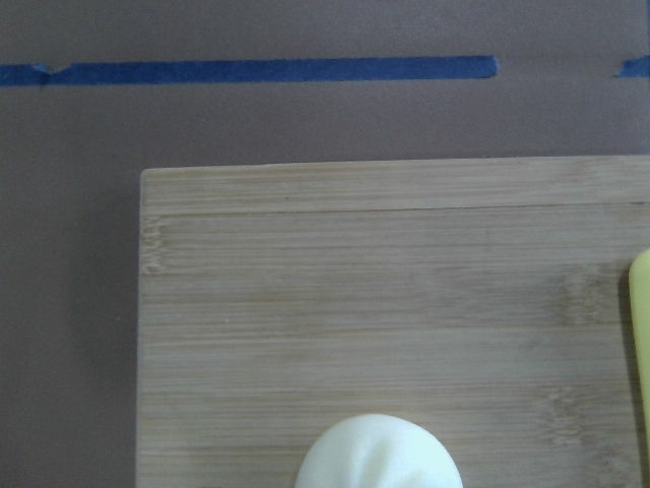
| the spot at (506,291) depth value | 179 millimeters |
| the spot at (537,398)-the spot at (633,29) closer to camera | the spot at (537,398) |
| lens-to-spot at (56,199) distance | 200 millimeters |
